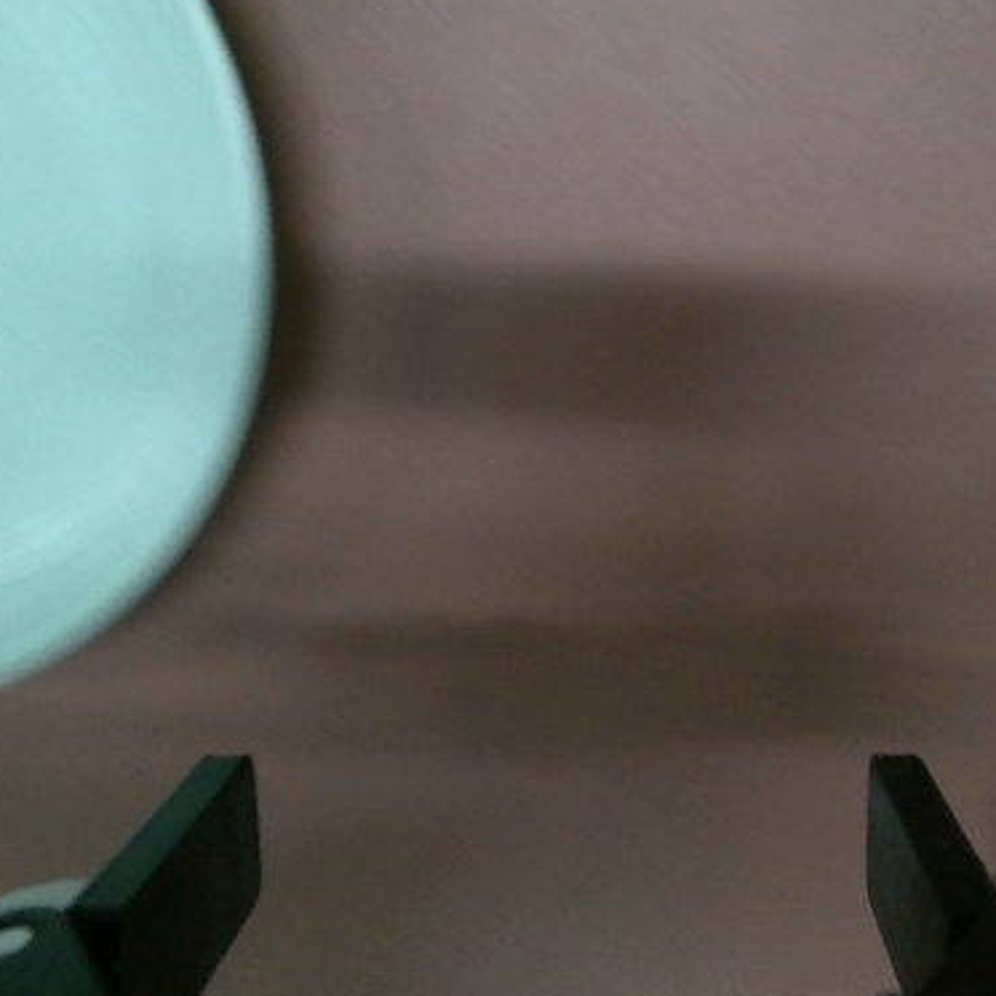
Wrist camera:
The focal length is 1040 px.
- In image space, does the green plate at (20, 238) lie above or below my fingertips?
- above
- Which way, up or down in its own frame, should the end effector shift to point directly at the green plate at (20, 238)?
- up
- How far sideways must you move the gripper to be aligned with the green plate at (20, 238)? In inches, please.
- 4.5 in left
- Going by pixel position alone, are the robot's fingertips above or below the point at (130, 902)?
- above
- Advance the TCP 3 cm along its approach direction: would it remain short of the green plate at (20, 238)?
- yes
